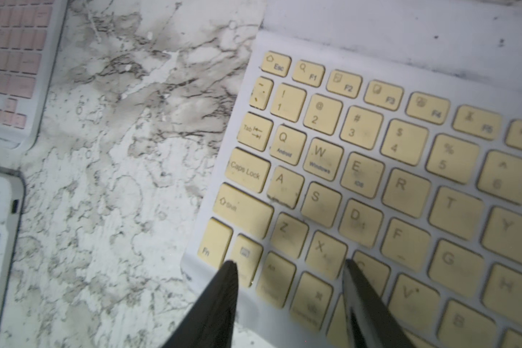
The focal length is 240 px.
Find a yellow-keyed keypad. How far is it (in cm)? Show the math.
Location: (360, 130)
Endpoints: (355, 144), (367, 110)
Span in the image = √((367 − 355)² + (144 − 110)²) = 36 px
True span ≈ 1.3 cm
Depth = focal length × true span ÷ span in the image = 240 × 1.3 ÷ 36 = 8.7 cm
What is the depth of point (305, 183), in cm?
9.5
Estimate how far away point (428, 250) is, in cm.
8.0
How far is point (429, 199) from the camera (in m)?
0.082
